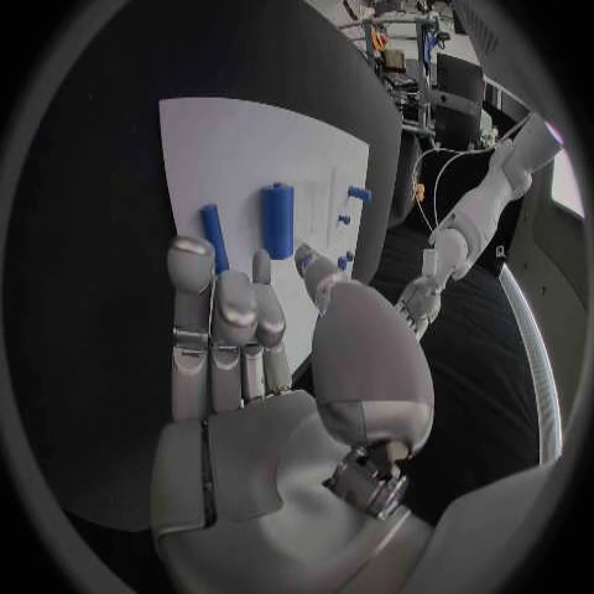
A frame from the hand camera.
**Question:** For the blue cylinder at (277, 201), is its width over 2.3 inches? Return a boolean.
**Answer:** false

